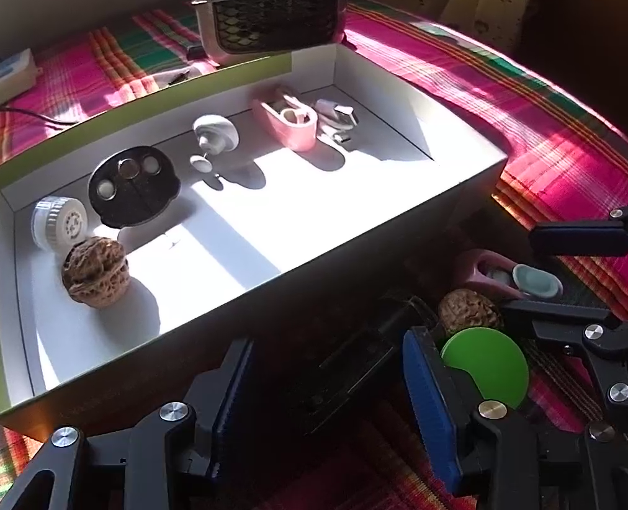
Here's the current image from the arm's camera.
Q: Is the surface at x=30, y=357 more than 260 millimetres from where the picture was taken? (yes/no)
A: no
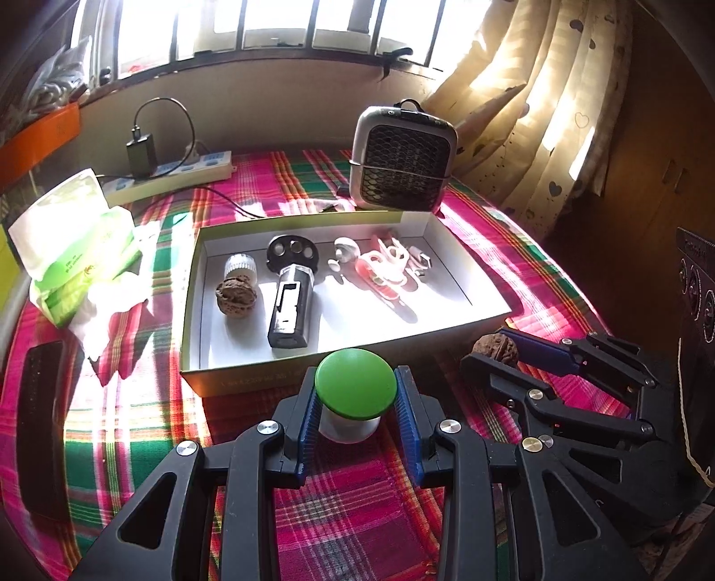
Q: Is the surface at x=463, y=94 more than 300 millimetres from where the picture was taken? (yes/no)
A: yes
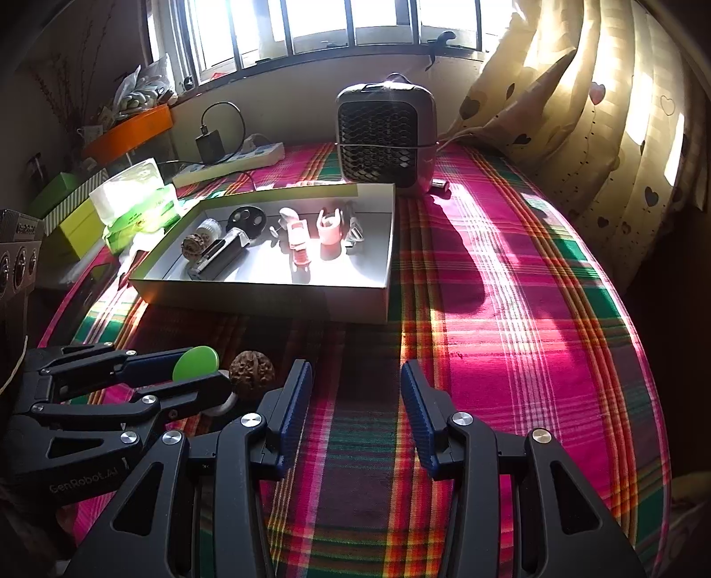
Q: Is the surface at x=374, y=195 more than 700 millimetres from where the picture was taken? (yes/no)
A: no
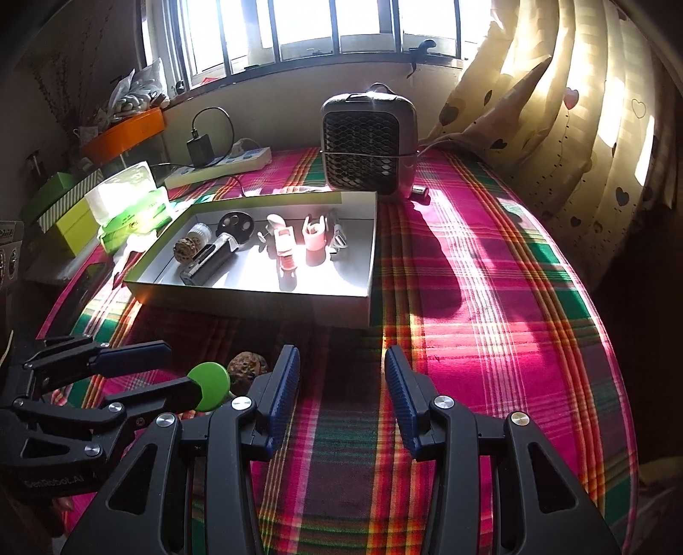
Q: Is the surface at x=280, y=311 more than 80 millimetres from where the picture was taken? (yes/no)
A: yes
